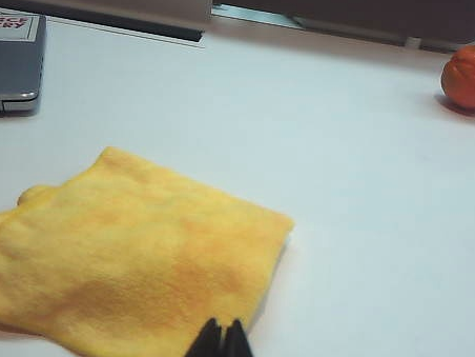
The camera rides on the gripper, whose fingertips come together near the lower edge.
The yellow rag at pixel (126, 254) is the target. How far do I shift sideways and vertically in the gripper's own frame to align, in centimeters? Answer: left 7.3 centimeters and down 10.4 centimeters
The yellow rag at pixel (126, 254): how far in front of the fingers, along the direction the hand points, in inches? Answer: 5.2 inches
